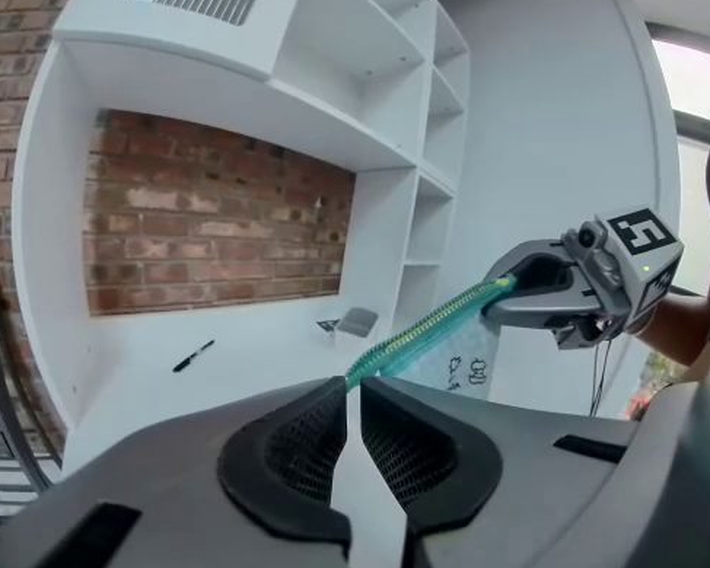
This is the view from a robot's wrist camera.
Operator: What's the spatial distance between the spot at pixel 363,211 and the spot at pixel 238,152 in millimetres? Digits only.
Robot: 395
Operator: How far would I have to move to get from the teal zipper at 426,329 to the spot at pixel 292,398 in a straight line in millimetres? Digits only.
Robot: 106
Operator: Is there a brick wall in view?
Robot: Yes, a brick wall is visible behind the white shelving.
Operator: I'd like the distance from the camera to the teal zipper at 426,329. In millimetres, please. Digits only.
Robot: 155
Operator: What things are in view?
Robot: Grippers, zippered pouch, pen, white shelves, brick wall
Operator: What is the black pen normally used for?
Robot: Writing or drawing
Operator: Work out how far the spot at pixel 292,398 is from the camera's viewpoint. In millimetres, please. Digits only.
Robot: 82
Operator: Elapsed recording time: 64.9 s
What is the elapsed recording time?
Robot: The elapsed recording time is 64.9 s.
